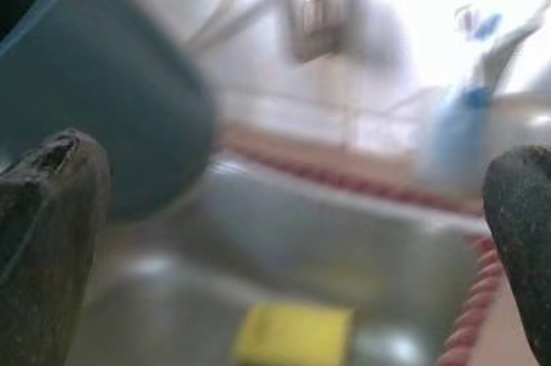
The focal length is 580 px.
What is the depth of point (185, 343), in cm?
55.7
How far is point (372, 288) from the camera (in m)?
0.509
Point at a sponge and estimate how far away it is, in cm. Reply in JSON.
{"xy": [293, 342], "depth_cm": 51.4}
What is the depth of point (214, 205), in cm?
59.3
